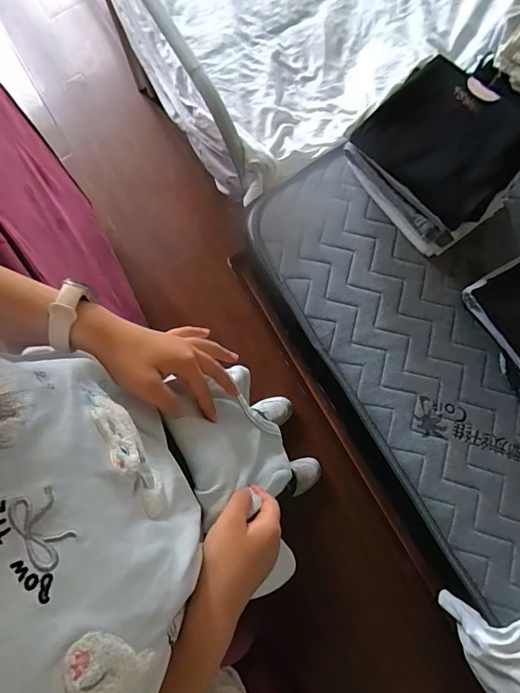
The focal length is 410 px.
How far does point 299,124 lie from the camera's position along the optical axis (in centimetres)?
94.4

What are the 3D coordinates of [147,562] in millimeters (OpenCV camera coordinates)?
(-61, 117, 217)

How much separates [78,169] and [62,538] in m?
1.874

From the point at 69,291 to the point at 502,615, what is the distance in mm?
811

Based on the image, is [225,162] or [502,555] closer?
[502,555]

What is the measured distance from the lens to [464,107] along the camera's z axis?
698mm

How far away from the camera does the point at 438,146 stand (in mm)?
679

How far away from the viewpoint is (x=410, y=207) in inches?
28.78

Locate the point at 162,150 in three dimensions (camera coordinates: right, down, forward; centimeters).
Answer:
(-36.1, -72.3, 158.5)

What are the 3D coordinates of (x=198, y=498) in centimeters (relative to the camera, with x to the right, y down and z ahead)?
(-5.4, 13.4, 35.6)

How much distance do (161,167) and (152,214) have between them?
0.183 m

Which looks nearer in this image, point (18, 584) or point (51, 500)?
point (18, 584)

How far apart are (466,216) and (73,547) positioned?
2.353 ft

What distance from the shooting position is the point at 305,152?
912 millimetres

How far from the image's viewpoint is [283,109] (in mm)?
947

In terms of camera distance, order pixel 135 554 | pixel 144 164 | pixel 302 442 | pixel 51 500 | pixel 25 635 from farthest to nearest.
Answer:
pixel 144 164 > pixel 302 442 > pixel 135 554 > pixel 51 500 > pixel 25 635

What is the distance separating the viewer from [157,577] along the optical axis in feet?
0.710

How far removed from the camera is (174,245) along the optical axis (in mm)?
1519

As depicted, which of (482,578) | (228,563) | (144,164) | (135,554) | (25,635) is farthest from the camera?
(144,164)

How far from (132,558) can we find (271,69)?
1.068m

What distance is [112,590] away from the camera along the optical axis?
18.3cm

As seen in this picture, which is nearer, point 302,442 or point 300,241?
point 300,241

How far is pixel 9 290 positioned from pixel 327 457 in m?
1.161
